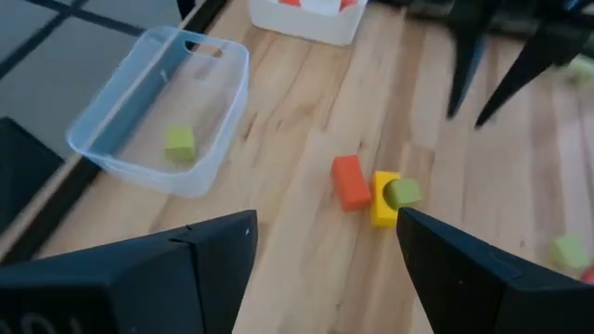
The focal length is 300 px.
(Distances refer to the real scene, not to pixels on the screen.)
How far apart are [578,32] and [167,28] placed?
16.13 inches

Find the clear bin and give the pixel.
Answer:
(163,110)

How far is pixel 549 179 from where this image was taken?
41.5 cm

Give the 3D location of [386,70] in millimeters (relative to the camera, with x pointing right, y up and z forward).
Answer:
(141, 162, 488)

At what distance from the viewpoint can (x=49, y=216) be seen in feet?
1.09

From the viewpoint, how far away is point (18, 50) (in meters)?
1.56

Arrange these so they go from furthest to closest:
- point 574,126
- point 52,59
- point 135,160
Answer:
point 52,59 > point 574,126 > point 135,160

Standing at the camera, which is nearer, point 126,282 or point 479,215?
point 126,282

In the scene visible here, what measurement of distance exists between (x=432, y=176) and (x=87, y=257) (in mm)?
411

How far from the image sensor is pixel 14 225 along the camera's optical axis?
323 mm

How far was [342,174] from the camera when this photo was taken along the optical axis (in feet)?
1.19

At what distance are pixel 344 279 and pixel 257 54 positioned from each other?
36.3 cm

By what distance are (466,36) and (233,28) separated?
0.39 m

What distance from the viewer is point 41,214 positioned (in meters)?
0.33

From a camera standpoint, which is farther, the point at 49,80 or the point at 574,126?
the point at 49,80

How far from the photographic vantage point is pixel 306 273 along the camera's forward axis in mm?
335

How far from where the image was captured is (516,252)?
36.2 centimetres

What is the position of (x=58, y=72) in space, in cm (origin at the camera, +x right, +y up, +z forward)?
(-122.4, 49.5, 151.0)
